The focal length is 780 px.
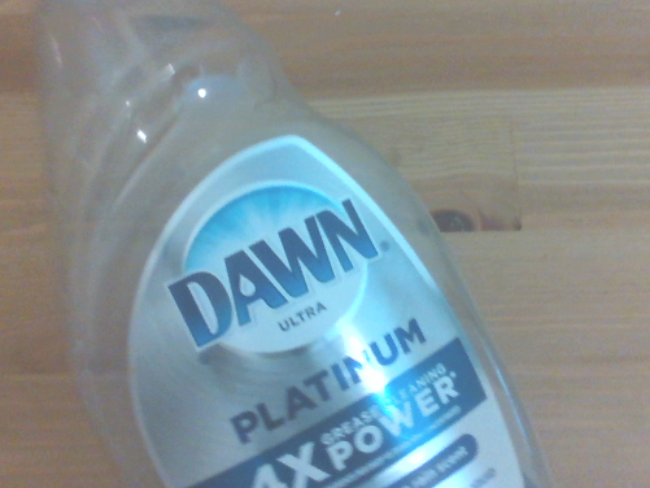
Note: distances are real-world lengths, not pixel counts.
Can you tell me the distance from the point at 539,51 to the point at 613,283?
0.097 m

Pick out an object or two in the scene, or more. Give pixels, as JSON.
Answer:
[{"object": "dish soap", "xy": [321, 341]}]

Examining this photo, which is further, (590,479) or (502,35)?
(502,35)

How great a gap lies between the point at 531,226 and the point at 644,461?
8.8 centimetres

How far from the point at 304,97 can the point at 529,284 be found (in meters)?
0.110

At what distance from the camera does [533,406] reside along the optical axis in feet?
0.868

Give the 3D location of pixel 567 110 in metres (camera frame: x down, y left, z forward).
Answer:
(-0.051, -0.093, 0.299)

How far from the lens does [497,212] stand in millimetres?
286

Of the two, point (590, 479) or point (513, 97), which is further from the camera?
point (513, 97)

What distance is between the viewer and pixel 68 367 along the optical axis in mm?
270

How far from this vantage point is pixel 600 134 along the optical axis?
0.296 metres

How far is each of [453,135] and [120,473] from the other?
0.167 m

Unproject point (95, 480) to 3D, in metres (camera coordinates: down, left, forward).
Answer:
(0.076, 0.074, 0.258)

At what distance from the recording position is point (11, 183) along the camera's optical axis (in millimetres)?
290

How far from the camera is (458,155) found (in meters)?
0.293

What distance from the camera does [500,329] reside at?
0.272 m

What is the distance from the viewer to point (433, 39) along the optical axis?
1.014 ft

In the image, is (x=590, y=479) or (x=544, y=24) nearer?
(x=590, y=479)
